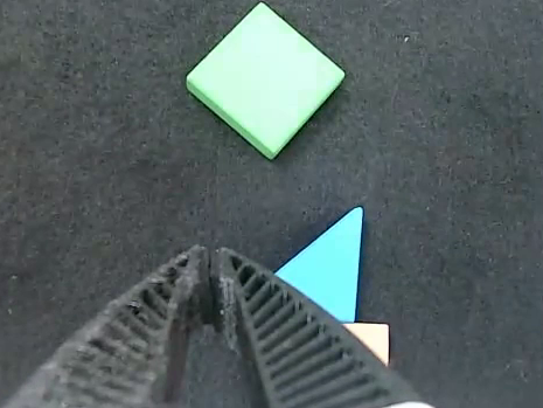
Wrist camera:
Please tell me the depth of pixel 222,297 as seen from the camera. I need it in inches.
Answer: 4.8 in, roughly.
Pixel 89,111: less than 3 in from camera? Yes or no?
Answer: No.
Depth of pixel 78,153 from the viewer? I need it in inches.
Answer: 6.2 in, roughly.
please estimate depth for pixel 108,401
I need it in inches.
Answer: The camera is 3.3 in from pixel 108,401.
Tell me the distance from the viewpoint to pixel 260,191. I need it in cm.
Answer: Roughly 16.5 cm from the viewpoint.
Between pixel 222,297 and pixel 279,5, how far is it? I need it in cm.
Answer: Best guess: 10.6 cm.
